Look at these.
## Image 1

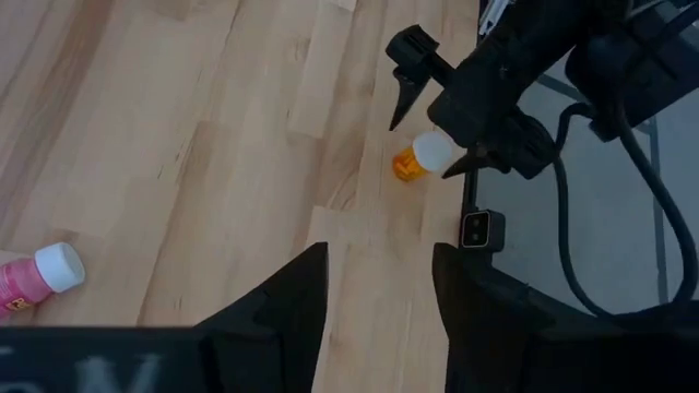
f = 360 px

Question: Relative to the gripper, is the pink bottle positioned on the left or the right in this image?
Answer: Left.

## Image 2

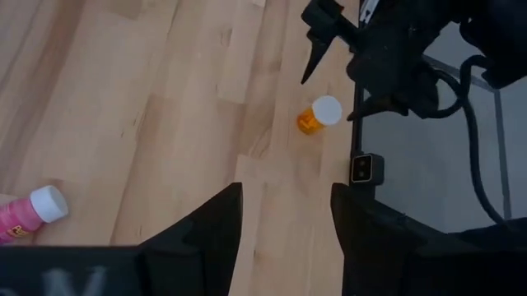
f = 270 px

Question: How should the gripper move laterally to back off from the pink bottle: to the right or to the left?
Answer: Right.

